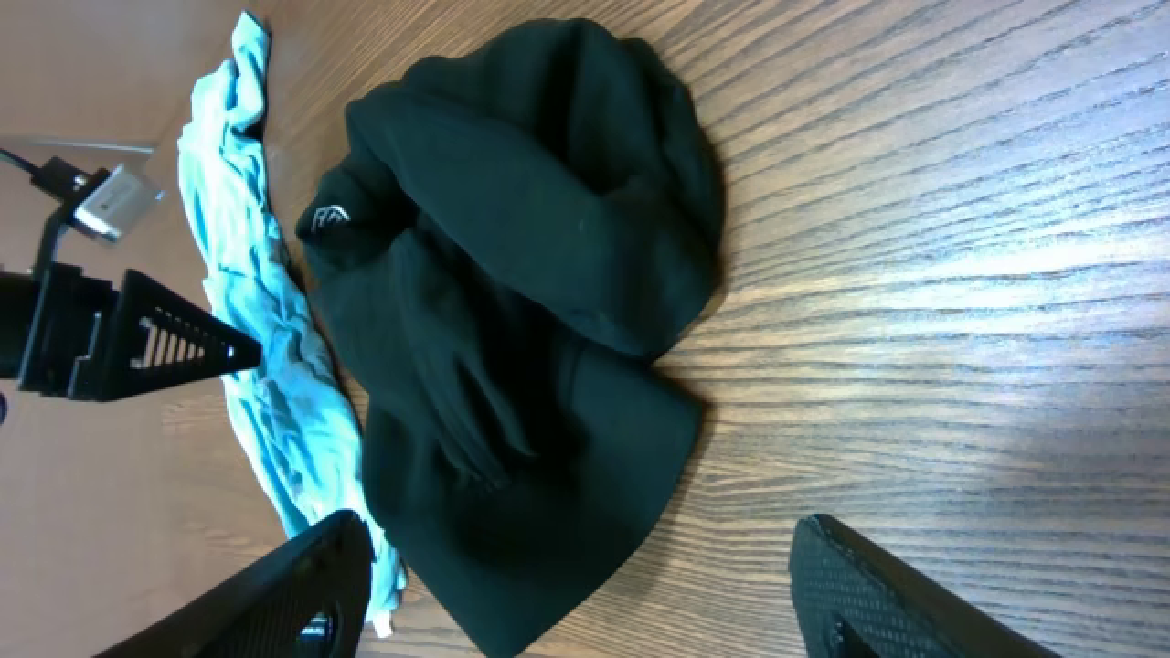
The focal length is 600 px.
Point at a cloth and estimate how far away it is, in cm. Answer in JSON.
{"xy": [509, 227], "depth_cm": 21.6}
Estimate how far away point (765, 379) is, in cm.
22.8
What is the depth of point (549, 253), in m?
0.210
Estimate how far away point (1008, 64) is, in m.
0.172
